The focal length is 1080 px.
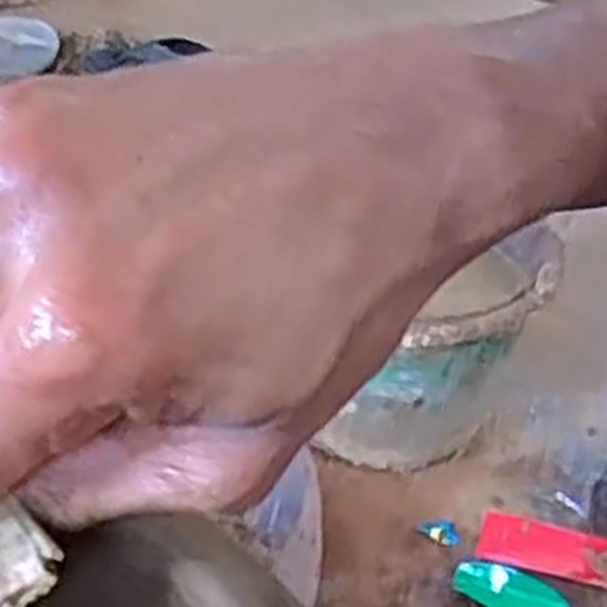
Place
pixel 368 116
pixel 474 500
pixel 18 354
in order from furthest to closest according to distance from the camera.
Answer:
pixel 474 500
pixel 368 116
pixel 18 354

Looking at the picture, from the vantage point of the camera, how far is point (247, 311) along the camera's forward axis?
19.7 cm

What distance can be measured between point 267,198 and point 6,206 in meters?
0.046

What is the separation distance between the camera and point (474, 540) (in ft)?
2.643

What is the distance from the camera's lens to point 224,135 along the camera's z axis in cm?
20.5

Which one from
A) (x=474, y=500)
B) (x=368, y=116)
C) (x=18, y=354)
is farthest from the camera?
(x=474, y=500)

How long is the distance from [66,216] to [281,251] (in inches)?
1.56

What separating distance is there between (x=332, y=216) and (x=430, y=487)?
25.90 inches

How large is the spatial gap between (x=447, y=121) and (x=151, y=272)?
7.6 centimetres

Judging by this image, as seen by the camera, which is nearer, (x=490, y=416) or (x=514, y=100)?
(x=514, y=100)

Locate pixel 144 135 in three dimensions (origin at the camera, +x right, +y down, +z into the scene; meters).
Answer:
(-0.029, -0.031, 0.200)

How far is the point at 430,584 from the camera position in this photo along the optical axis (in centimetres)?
77.4

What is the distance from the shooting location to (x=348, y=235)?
21.3 centimetres

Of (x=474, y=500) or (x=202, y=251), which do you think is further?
(x=474, y=500)

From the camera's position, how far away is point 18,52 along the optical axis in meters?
1.480

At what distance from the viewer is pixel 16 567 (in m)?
0.223

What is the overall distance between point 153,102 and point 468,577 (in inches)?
24.36

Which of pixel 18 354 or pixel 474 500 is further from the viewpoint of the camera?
pixel 474 500

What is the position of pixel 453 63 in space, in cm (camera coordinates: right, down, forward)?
(3.3, -5.3, 23.4)

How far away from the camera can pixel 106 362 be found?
18.4 cm

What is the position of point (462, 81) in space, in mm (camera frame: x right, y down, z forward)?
(35, -49, 232)

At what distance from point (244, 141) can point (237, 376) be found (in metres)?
0.044

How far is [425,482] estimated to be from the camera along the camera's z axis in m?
0.848
